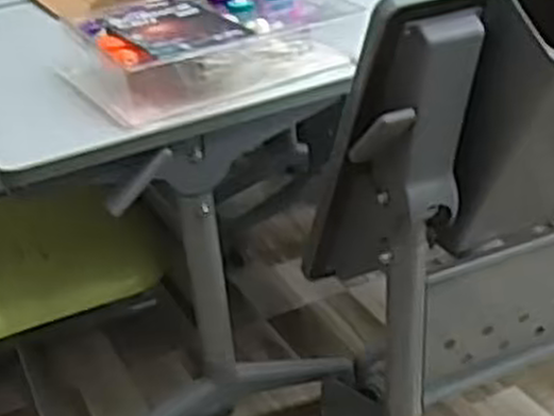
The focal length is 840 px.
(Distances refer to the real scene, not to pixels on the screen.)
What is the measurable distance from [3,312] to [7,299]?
0.020 m

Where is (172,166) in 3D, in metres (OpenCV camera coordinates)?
(-0.136, -0.051, 1.121)

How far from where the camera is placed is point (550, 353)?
1561 mm

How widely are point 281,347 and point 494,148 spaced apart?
0.850 meters

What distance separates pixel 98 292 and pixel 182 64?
37.7 centimetres

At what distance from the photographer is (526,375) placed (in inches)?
62.33

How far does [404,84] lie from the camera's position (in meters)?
0.872

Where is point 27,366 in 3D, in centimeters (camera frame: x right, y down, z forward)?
(-49.2, 31.5, 164.3)

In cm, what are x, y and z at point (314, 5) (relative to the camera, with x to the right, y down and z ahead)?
(5.5, -28.9, 126.3)

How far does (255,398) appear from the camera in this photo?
1.581 meters

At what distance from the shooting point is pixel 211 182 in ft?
3.930

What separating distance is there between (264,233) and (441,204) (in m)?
1.102

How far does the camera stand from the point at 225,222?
6.734ft

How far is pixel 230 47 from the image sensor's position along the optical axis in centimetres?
112.4

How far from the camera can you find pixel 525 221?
159.5cm

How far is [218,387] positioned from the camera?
4.335 feet
